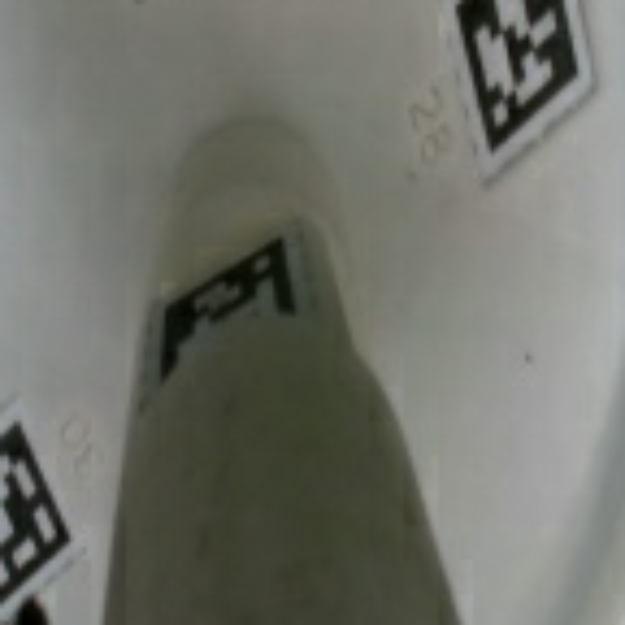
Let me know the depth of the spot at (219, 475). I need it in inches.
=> 2.8 inches
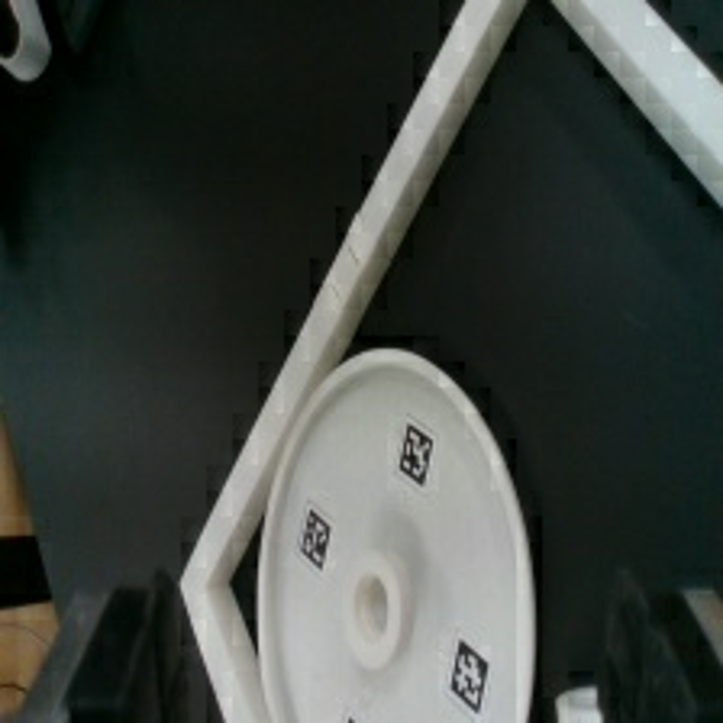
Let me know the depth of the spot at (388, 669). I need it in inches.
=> 14.2 inches
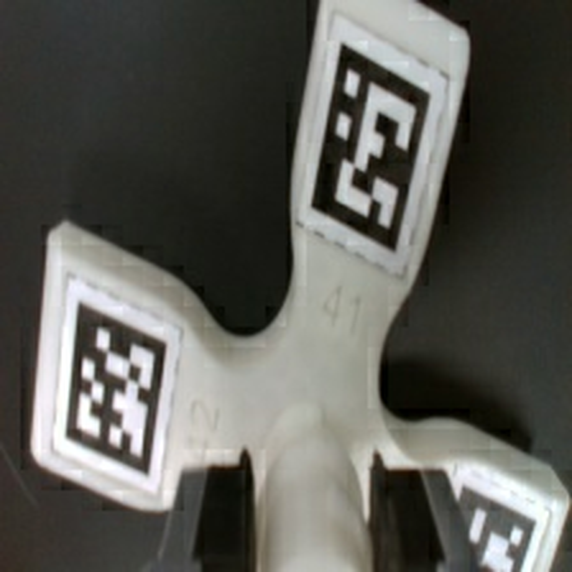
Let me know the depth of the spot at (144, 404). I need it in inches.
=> 3.7 inches
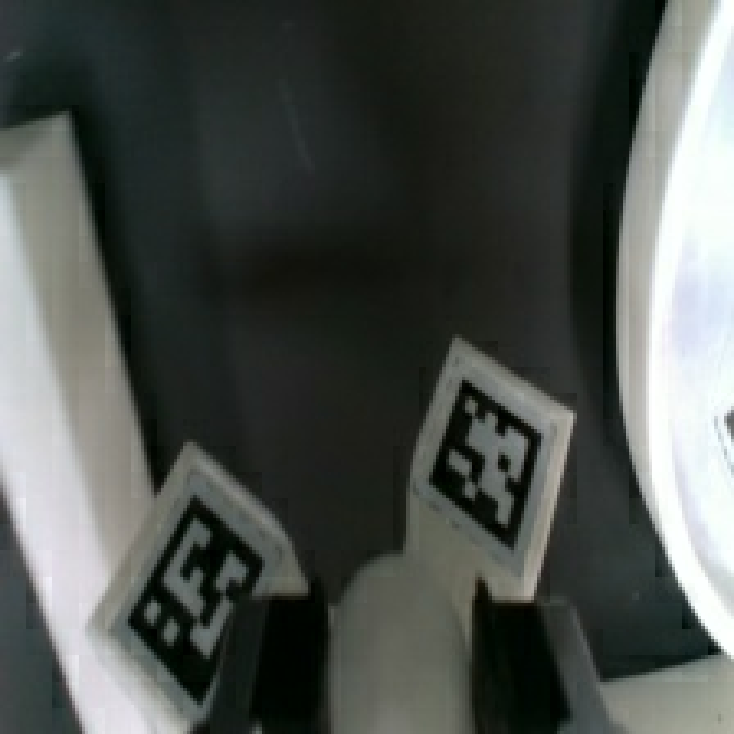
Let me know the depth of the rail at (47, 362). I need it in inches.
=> 4.9 inches
